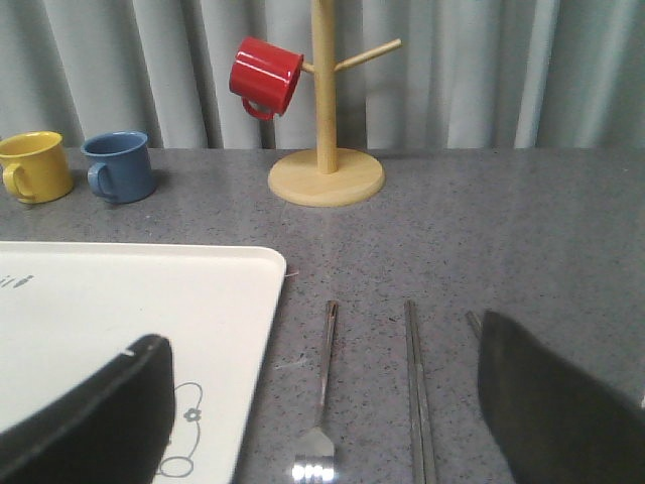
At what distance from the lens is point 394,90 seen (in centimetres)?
67.5

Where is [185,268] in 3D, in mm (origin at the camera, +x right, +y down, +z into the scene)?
(-129, 37, 482)

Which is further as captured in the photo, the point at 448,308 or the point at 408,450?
the point at 448,308

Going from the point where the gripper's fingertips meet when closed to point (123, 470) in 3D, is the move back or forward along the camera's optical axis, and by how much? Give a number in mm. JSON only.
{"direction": "back", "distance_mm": 27}

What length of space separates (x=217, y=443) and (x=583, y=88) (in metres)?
0.629

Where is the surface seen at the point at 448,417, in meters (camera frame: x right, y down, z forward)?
(0.087, 0.125, 0.334)

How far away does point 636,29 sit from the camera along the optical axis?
1.990 feet

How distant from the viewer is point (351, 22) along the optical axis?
2.162 feet

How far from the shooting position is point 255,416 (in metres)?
0.340

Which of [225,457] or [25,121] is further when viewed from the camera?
[25,121]

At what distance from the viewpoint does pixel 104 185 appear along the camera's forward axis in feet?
1.914

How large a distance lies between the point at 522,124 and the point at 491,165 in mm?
84

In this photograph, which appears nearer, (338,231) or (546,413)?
(546,413)

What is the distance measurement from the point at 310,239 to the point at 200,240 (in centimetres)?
11.8

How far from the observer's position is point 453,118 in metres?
0.693

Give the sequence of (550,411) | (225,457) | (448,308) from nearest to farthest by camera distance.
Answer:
(550,411), (225,457), (448,308)

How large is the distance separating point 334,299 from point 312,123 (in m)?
0.363

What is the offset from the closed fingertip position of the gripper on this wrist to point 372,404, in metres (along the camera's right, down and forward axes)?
(0.034, 0.089, 0.229)

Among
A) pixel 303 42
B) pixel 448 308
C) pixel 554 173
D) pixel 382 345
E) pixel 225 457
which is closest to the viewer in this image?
pixel 225 457

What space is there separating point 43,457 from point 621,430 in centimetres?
8.1

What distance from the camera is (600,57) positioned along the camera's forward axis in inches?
24.98

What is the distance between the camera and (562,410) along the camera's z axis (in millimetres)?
82

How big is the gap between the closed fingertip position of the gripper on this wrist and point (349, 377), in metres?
0.261

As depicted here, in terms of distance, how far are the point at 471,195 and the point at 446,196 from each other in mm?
28

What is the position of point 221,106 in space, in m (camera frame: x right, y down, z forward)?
(-0.142, -0.179, 0.720)

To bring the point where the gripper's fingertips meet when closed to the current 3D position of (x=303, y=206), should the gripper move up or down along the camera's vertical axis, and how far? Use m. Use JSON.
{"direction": "up", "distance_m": 0.060}

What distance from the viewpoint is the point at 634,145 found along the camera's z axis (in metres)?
0.689
